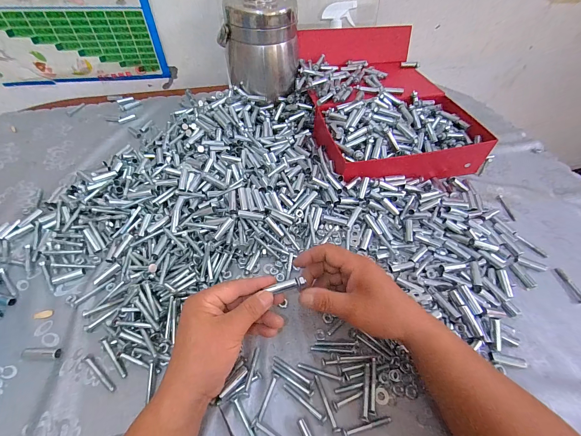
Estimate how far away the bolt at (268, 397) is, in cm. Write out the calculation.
Endpoints: (275, 374), (258, 421)
Real span ~ 5.6 cm
Apparent span = sqrt((275 - 258)**2 + (421 - 374)**2) = 50 px
Focal length ~ 270 px
Distance from the camera = focal length * real span / apparent span = 270 * 5.6 / 50 = 30.2 cm
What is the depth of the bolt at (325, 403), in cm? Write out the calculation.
Endpoints: (314, 375), (337, 432)
Real span ~ 6.9 cm
Apparent span = sqrt((337 - 314)**2 + (432 - 375)**2) = 61 px
Distance from the camera = focal length * real span / apparent span = 270 * 6.9 / 61 = 30.5 cm
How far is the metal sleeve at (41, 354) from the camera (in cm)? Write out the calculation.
Endpoints: (21, 353), (61, 353)
Real span ~ 4.9 cm
Apparent span = 61 - 21 = 40 px
Distance from the camera = focal length * real span / apparent span = 270 * 4.9 / 40 = 33.1 cm
